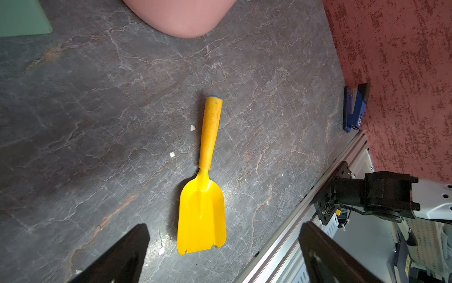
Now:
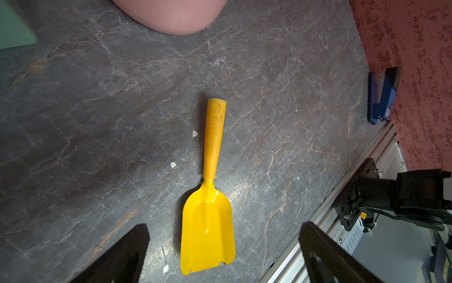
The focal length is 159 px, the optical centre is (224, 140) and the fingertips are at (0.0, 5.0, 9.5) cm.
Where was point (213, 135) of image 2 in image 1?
[209, 129]
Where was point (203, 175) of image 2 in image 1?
[199, 166]
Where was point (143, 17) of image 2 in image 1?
[151, 19]
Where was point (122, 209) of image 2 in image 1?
[123, 193]
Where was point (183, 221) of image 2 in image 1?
[179, 207]
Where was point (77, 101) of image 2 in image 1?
[86, 90]
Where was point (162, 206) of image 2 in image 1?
[160, 192]
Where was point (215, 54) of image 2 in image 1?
[213, 58]
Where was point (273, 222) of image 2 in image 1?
[259, 214]
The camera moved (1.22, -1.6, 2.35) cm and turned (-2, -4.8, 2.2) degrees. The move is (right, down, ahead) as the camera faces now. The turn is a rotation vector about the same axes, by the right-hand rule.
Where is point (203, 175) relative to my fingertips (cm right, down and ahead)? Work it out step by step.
In image 1: (199, 166)
Lens distortion: small
Without the rotation = (199, 166) rotated by (2, 4.8, -2.2) degrees = (213, 161)
Disparity in y = 161 - 175 = -14 px
Pixels from centre = 161 - 140 = 21 px
Depth = (focal length × move down - pixels from centre × move ahead) / disparity = (159 × (-1.6) - 21 × 2.35) / (-14) = (-254.4 - 49.35) / (-14) = -303.75 / (-14) = 21.7 cm
Right of the camera ≈ -2.8 cm
Down from the camera ≈ 4.5 cm
Offset = (right, down, depth) - fingertips = (-2.8, 4.5, 21.7) - (0.0, 5.0, 9.5) = (-2.8, -0.5, 12.2) cm
If I closed now, would that point be between the fingertips? no
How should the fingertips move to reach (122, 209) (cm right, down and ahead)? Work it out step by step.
In image 1: (123, 193)
Lens distortion: small
Without the rotation = (123, 193) rotated by (2, 4.8, -2.2) degrees = (144, 188)
Disparity in x = 144 - 122 = 22 px
Pixels from centre = 144 - 224 = -80 px
Depth = (focal length × move right - pixels from centre × move ahead) / disparity = (159 × 1.22 - (-80) × 2.35) / 22 = (193.98 - (-188)) / 22 = 381.98 / 22 = 17.4 cm
Right of the camera ≈ -11.2 cm
Down from the camera ≈ 7.1 cm
Offset = (right, down, depth) - fingertips = (-11.2, 7.1, 17.4) - (0.0, 5.0, 9.5) = (-11.2, 2.1, 7.9) cm
If I closed now, would that point be between the fingertips? no
